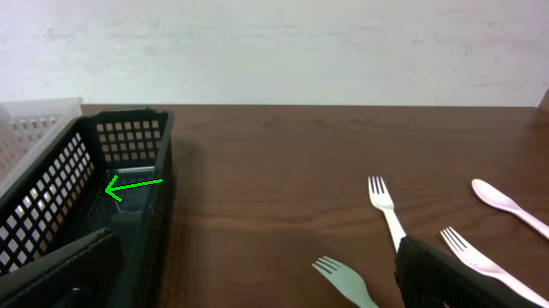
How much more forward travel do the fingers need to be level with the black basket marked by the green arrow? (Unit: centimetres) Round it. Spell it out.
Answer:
Twenty-five centimetres.
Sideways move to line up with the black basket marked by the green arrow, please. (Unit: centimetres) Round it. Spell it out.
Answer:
Left: twenty centimetres.
